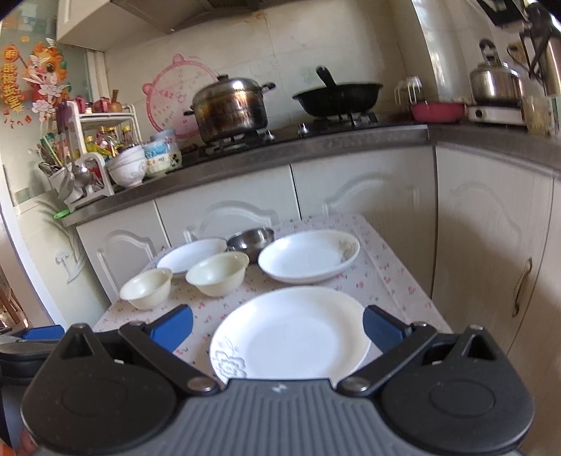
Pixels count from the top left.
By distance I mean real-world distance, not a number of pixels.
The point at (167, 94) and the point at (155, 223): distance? Approx. 27.1 inches
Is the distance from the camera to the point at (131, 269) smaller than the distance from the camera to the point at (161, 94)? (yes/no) Yes
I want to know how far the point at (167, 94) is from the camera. Approx. 37.6 inches
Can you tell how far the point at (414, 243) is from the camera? Approx. 26.1 inches
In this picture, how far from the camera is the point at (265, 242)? Approx. 18.7 inches
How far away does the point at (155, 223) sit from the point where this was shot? Approx. 27.1 inches
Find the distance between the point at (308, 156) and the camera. Approx. 23.0 inches
